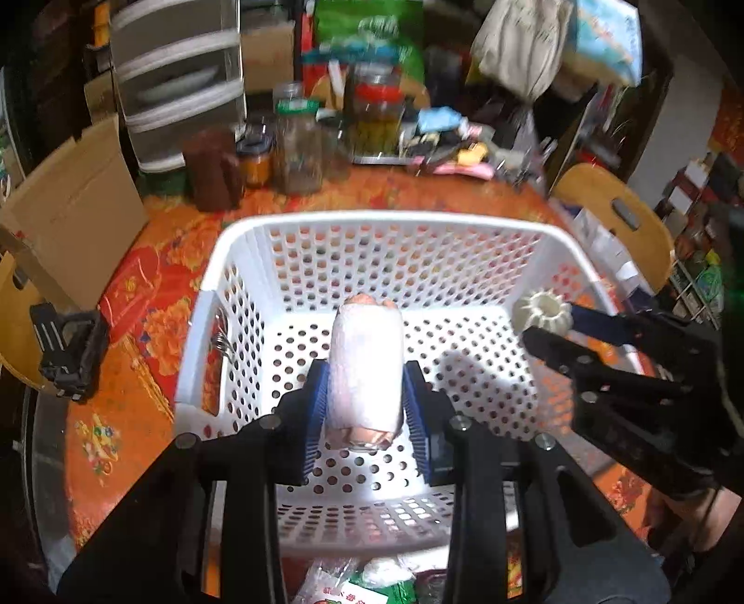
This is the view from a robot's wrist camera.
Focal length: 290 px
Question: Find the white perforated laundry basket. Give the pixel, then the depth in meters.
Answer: x=372, y=227, 0.218 m

